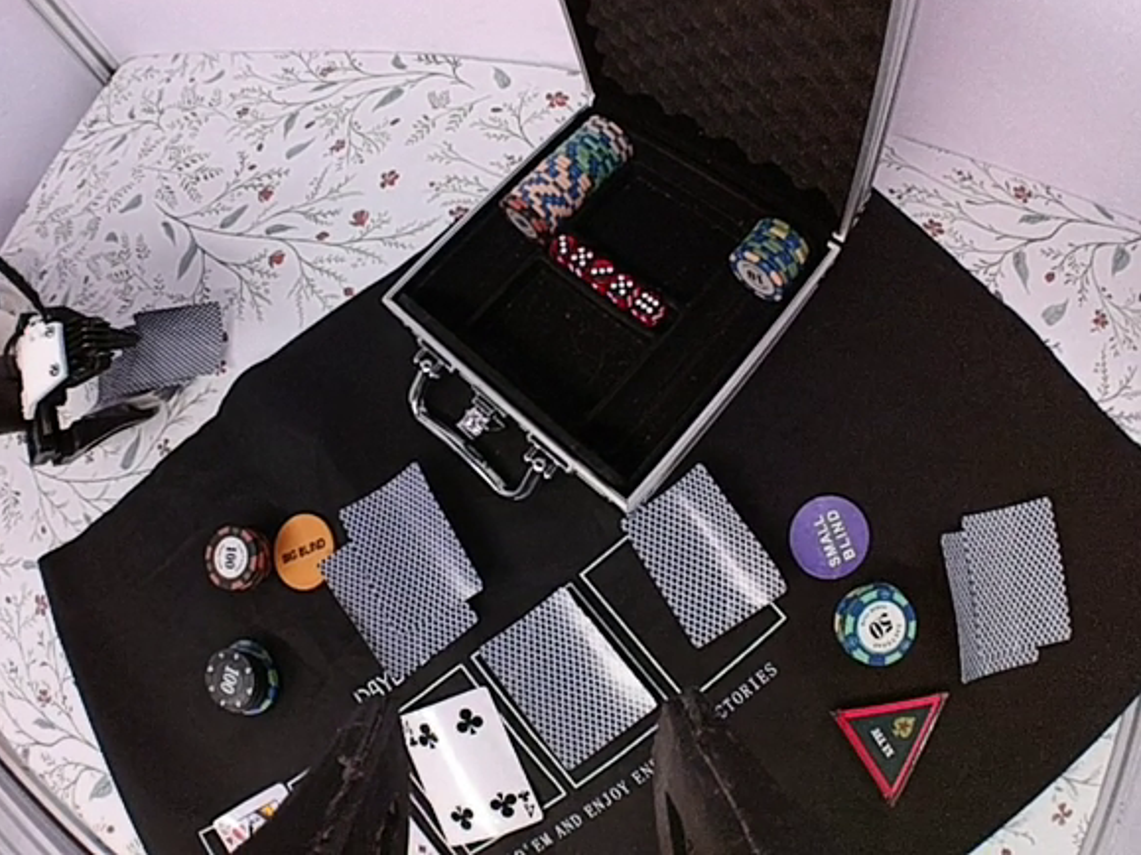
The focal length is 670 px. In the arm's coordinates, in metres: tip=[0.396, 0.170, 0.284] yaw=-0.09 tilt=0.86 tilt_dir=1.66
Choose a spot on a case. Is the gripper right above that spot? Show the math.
Case: pixel (743, 32)
Where the gripper would land: (632, 664)
Offset right in the image ≈ 0.090 m
Offset up in the image ≈ 0.278 m
Image right, in the arm's axes = (cos(yaw), sin(yaw)) = (cos(-0.09), sin(-0.09)) = (0.996, -0.090)
Image up, in the arm's axes = (-sin(yaw), cos(yaw)) = (0.090, 0.996)
Move = offset right × image right + offset up × image up = 0.090 × (0.996, -0.090) + 0.278 × (0.090, 0.996) = (0.115, 0.269) m
Goal = tip + move = (0.396, 0.170) + (0.115, 0.269) = (0.511, 0.439) m
Distance to move = √(0.115² + 0.269²) = 0.293 m
Lined up (within 0.02 m)? 0.293 ≥ 0.02, so no
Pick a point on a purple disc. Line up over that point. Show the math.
Purple disc: pixel (826, 528)
Where the gripper would land: (632, 664)
Offset right in the image ≈ 0.114 m
Offset up in the image ≈ 0.064 m
Image right, in the arm's axes = (cos(yaw), sin(yaw)) = (cos(-0.09), sin(-0.09)) = (0.996, -0.090)
Image up, in the arm's axes = (-sin(yaw), cos(yaw)) = (0.090, 0.996)
Move = offset right × image right + offset up × image up = 0.114 × (0.996, -0.090) + 0.064 × (0.090, 0.996) = (0.119, 0.053) m
Goal = tip + move = (0.396, 0.170) + (0.119, 0.053) = (0.515, 0.223) m
Distance to move = √(0.119² + 0.053²) = 0.130 m
Lined up already (within 0.02 m)? 0.130 ≥ 0.02, so no
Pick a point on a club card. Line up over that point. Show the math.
Club card: pixel (460, 745)
Where the gripper would land: (632, 664)
Offset right in the image ≈ -0.096 m
Offset up in the image ≈ -0.045 m
Image right, in the arm's axes = (cos(yaw), sin(yaw)) = (cos(-0.09), sin(-0.09)) = (0.996, -0.090)
Image up, in the arm's axes = (-sin(yaw), cos(yaw)) = (0.090, 0.996)
Move = offset right × image right + offset up × image up = -0.096 × (0.996, -0.090) + (-0.045) × (0.090, 0.996) = (-0.100, -0.036) m
Goal = tip + move = (0.396, 0.170) + (-0.100, -0.036) = (0.296, 0.134) m
Distance to move = √((-0.100)² + (-0.036)²) = 0.106 m
Lined up already (within 0.02 m)? 0.106 ≥ 0.02, so no
